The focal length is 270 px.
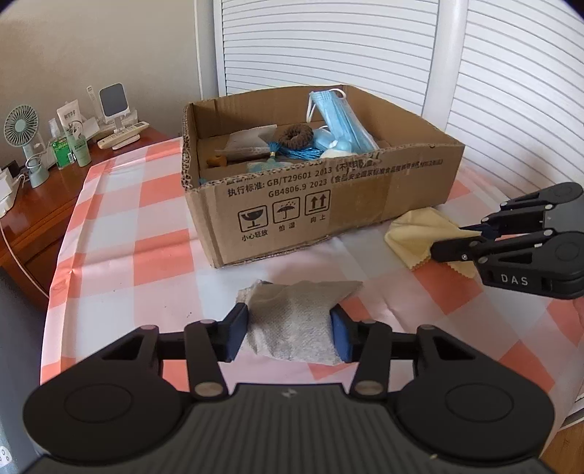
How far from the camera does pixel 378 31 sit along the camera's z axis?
0.379 meters

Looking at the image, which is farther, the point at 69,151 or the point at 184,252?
the point at 69,151

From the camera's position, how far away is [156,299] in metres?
0.182

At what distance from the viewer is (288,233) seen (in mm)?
198

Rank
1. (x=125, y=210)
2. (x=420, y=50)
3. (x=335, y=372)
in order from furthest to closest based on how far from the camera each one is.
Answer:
(x=420, y=50)
(x=125, y=210)
(x=335, y=372)

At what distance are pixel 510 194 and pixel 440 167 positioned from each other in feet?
0.926

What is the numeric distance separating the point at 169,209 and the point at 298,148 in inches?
5.94

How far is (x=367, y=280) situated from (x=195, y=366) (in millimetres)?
152

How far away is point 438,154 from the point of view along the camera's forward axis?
196 mm

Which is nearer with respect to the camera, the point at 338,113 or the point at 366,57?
the point at 338,113

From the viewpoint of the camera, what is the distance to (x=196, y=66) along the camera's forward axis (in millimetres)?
748

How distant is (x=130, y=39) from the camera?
1.788 ft

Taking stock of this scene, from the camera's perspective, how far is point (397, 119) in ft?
0.930

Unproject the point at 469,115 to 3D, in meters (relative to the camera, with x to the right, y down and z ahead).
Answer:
(0.303, -0.218, 0.347)

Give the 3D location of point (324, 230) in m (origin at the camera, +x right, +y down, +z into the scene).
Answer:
(0.027, -0.011, 0.211)

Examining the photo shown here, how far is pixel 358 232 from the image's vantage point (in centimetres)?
22.5

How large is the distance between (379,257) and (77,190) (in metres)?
0.506

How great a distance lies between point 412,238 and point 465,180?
0.177 metres

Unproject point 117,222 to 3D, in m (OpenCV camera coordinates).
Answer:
(-0.176, -0.022, 0.239)

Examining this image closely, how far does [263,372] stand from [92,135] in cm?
68.7

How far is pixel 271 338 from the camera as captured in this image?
13.4 centimetres

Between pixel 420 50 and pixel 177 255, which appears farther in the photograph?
pixel 420 50

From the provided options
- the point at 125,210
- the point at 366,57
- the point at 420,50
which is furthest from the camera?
the point at 366,57
